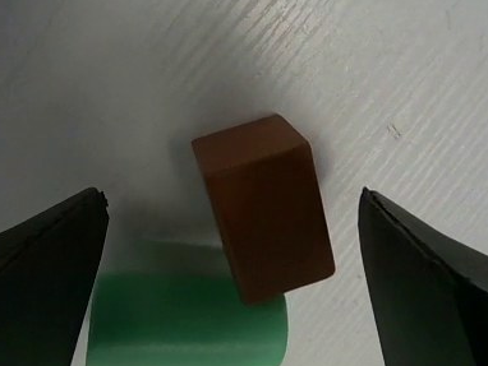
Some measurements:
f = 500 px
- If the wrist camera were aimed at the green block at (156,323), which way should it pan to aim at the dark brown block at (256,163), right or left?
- Right
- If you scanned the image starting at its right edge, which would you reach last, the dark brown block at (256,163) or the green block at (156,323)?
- The green block
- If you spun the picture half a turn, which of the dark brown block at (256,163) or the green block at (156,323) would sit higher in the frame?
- The green block
